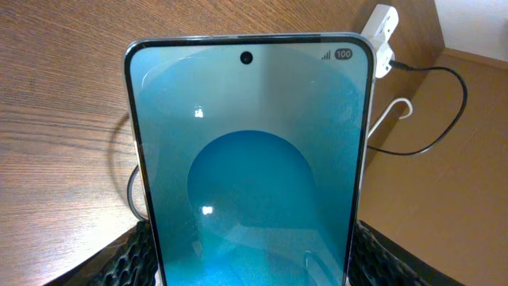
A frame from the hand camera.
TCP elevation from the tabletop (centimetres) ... 19.8
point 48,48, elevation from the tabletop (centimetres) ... 0.0
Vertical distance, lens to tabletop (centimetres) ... 24.0
